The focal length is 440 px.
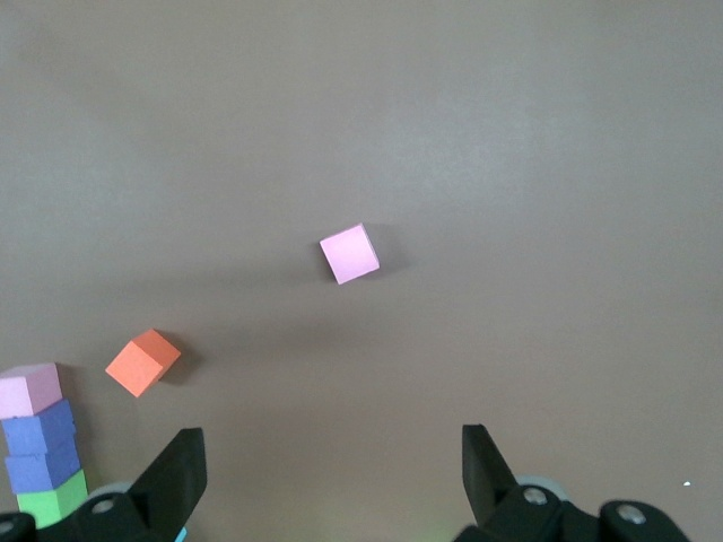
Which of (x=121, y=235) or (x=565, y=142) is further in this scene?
(x=121, y=235)

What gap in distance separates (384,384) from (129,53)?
0.604 m

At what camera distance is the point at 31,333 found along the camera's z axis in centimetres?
67.9

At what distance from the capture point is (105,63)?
613 millimetres

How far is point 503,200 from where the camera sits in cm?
62.0

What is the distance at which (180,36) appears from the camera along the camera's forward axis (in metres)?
0.604

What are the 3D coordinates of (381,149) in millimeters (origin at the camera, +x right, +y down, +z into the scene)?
(24, -174, 616)

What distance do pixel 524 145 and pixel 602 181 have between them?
12.2 cm

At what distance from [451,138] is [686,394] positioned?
0.522 metres

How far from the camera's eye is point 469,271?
25.09 inches

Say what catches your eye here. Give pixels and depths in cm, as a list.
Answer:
- orange block [142,360]: 61.5 cm
- loose pink block [350,253]: 57.9 cm

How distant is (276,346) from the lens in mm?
667

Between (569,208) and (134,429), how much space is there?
750 mm

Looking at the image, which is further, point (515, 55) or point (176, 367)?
point (176, 367)

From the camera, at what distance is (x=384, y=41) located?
0.593 meters

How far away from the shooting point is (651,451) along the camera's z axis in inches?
26.31

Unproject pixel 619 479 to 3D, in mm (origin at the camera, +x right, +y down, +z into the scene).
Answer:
(400, 324, 678)
